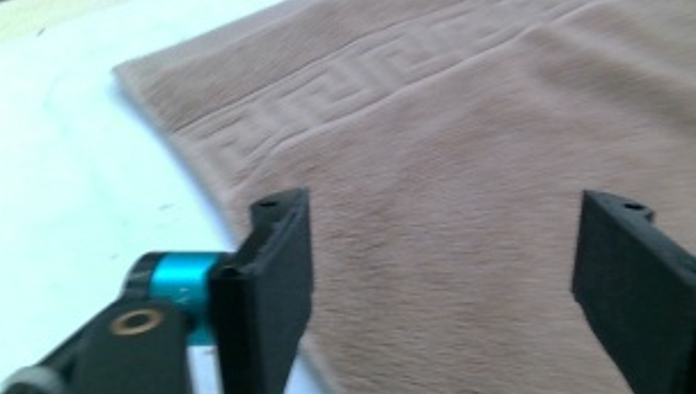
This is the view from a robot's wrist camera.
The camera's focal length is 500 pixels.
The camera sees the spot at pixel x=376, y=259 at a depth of 0.186 metres.
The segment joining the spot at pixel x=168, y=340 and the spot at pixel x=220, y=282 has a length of 0.011 metres.
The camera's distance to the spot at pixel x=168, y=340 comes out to 0.066 metres.
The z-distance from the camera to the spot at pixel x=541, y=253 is 0.185 metres.
